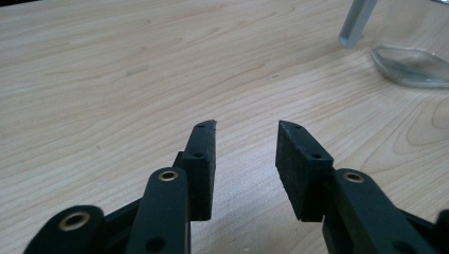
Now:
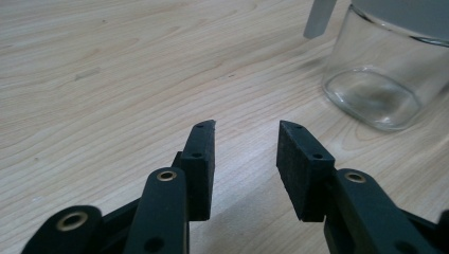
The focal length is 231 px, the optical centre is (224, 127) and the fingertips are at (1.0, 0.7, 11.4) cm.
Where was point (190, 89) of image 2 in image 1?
[235, 88]
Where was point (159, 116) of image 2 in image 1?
[207, 114]
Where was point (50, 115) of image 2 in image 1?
[106, 109]
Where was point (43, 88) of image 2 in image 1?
[99, 82]
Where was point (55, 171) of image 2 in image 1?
[116, 159]
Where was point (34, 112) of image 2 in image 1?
[92, 105]
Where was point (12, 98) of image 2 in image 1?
[73, 92]
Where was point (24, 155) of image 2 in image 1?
[88, 142]
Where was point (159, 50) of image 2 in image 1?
[202, 49]
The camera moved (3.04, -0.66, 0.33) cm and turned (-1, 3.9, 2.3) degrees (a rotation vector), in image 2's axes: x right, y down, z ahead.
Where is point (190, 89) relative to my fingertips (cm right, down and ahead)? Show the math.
Same point in image 1: (235, 88)
Lens distortion: small
Corrected for the turn = (235, 88) rotated by (1, -3.9, -2.3) degrees = (218, 84)
Parallax in x = 218 - 190 = 28 px
Pixels from centre = 218 - 224 = -6 px
Depth = (focal length * move right - pixels from centre * move ahead) / parallax = (231 * 3.04 - (-6) * 0.33) / 28 = (702.24 - (-1.98)) / 28 = 704.22 / 28 = 25.2 cm
Right of the camera = (x - centre x) * depth / focal length = (190 - 224) * 25.2 / 231 = -3.7 cm
Down from the camera = (y - centre y) * depth / focal length = (89 - 127) * 25.2 / 231 = -4.1 cm
Offset = (right, down, depth) - fingertips = (-3.7, -4.1, 25.2) - (1.0, 0.7, 11.4) = (-4.7, -4.8, 13.8) cm
Between the fingers? no
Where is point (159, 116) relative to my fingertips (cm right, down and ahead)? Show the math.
Same point in image 1: (207, 114)
Lens distortion: small
Corrected for the turn = (207, 114) rotated by (1, -3.9, -2.3) degrees = (190, 111)
Parallax in x = 190 - 159 = 31 px
Pixels from centre = 190 - 224 = -34 px
Depth = (focal length * move right - pixels from centre * move ahead) / parallax = (231 * 3.04 - (-34) * 0.33) / 31 = (702.24 - (-11.22)) / 31 = 713.46 / 31 = 23.0 cm
Right of the camera = (x - centre x) * depth / focal length = (159 - 224) * 23.0 / 231 = -6.5 cm
Down from the camera = (y - centre y) * depth / focal length = (116 - 127) * 23.0 / 231 = -1.1 cm
Offset = (right, down, depth) - fingertips = (-6.5, -1.1, 23.0) - (1.0, 0.7, 11.4) = (-7.5, -1.8, 11.6) cm
Between the fingers? no
